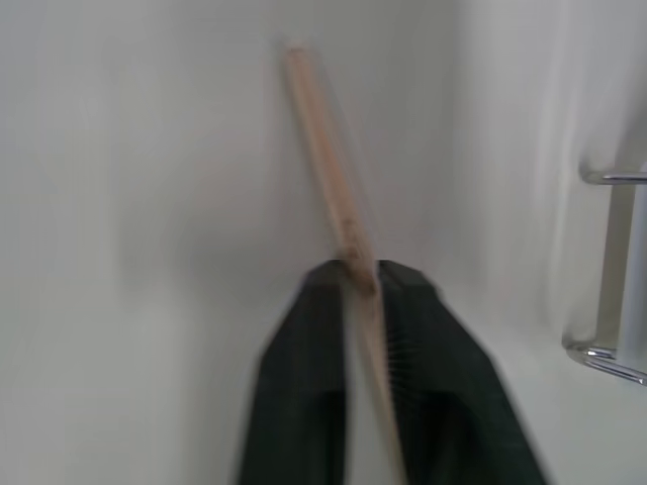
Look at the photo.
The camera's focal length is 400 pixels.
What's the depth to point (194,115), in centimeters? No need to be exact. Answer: Its depth is about 9 cm.
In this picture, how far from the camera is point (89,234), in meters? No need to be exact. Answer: Approximately 0.09 m.
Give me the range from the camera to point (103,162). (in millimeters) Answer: 88 mm.
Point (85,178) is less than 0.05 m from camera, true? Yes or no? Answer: No.
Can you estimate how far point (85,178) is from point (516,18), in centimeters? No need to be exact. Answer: Roughly 12 cm.
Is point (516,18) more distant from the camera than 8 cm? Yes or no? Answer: Yes.
